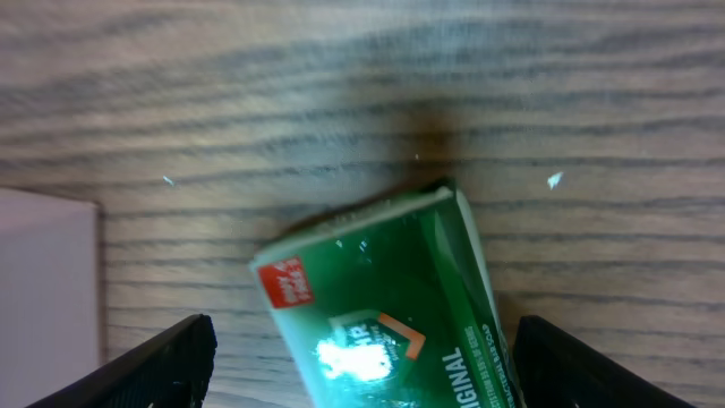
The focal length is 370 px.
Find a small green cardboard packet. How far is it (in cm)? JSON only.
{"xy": [373, 285], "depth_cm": 8.4}
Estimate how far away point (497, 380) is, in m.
0.09
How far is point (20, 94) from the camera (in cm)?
11.2
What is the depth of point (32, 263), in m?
0.10
